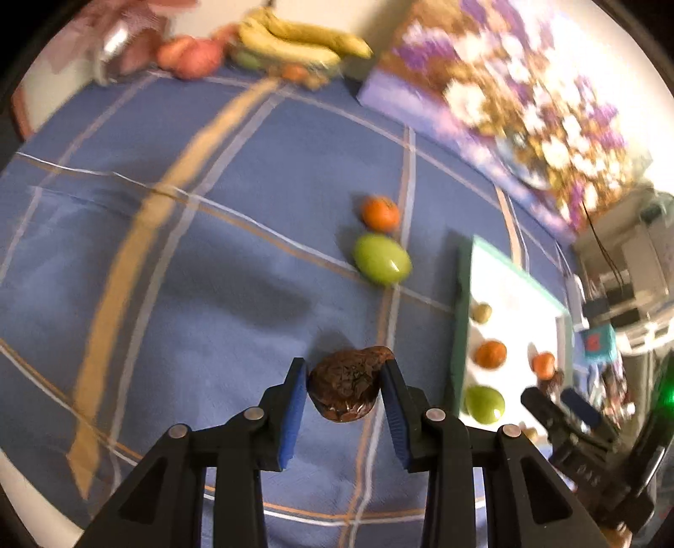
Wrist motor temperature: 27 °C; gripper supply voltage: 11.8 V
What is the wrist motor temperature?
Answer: The wrist motor temperature is 27 °C.
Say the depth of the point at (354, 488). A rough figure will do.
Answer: approx. 17 centimeters
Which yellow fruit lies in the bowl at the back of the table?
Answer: Bananas
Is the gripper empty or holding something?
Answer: The gripper is holding something between its fingers.
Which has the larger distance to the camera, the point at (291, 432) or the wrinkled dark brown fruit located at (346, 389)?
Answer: the wrinkled dark brown fruit located at (346, 389)
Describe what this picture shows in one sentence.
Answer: A robot gripper holds a wrinkled dark brown item above a table with a blue striped cloth, with fruit, a flower picture and a white tray of small round items around it.
